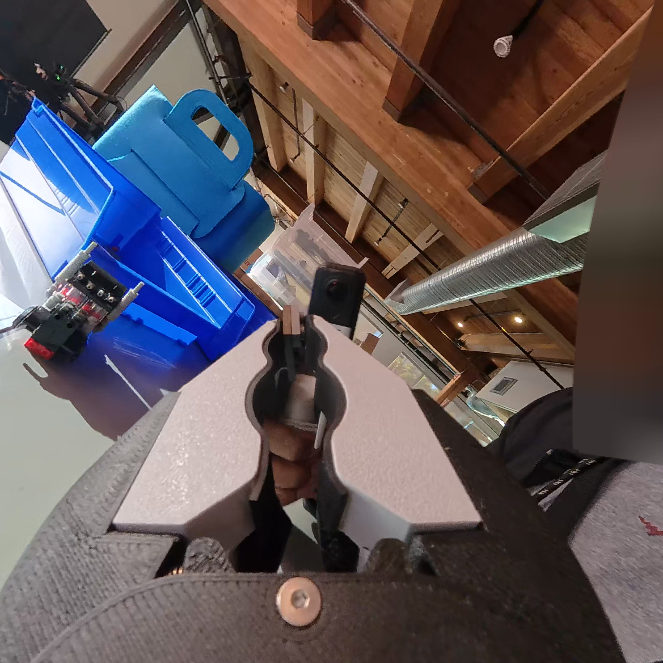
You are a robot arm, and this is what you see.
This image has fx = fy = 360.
### The blue bin at column 128, row 226 is how far from the camera (mm)?
Roughly 586 millimeters.

### distance from camera to the half-built lego vehicle at column 73, row 317 (mm)?
216 millimeters or so.

### Estimate how far point column 16, row 199 lies from the half-built lego vehicle at column 73, row 317 in the physical scene. (Unit: mm)
Estimated: 295 millimeters.

### What's the depth to point column 164, row 379 (mm)?
About 336 millimeters from the camera.

### In this picture, how far from the camera is point column 600, row 526 (mm)?
Close to 220 millimeters.

### Next, the distance between point column 48, row 558 and the blue bin at column 128, row 226. (Unit: mm)
~645 millimeters

### How far does the camera sit from point column 16, row 199 (mm)?
It's 388 millimeters away.

### Now determine: point column 426, row 169 or point column 537, row 27, which is farther from the camera?
That's point column 426, row 169.

